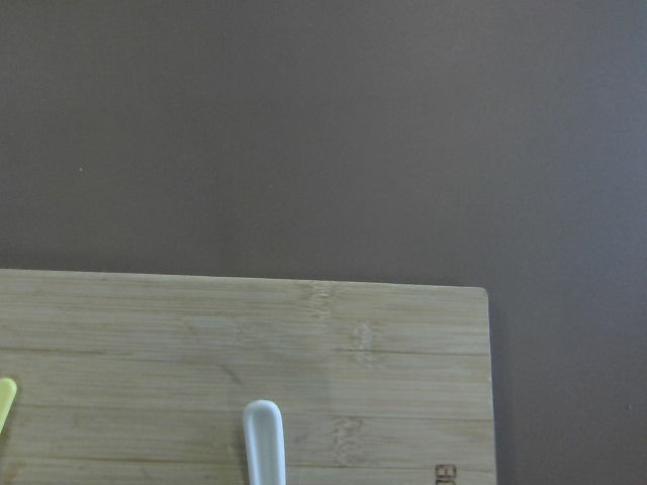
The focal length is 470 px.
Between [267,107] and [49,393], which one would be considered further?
[267,107]

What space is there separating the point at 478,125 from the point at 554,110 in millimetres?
47

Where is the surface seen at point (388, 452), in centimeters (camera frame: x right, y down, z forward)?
(3.0, 9.6, 21.7)

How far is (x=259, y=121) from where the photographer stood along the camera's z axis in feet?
0.866

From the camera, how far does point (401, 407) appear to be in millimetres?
222

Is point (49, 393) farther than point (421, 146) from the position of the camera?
No

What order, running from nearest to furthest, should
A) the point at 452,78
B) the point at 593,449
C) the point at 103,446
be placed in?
the point at 103,446 < the point at 593,449 < the point at 452,78

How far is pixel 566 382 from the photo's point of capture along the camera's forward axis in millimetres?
240

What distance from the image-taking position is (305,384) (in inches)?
8.74

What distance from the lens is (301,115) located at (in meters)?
0.265

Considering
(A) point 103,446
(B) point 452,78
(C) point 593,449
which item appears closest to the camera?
(A) point 103,446

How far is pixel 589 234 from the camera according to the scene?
257mm

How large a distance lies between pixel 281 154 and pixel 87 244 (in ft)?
0.371

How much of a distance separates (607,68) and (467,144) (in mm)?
102

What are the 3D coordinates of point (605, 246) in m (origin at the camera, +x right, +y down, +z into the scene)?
(0.154, 0.001, 0.256)

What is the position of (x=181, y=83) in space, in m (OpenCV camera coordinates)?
(-0.081, -0.092, 0.267)

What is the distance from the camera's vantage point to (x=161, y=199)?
25.2 cm

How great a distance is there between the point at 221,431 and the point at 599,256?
21.6 centimetres

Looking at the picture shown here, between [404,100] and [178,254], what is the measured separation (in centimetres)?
15.3

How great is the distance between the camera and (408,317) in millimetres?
231

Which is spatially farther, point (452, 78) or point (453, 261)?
point (452, 78)

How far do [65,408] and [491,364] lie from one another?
20.7 centimetres

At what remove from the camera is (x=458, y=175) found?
26.1 cm
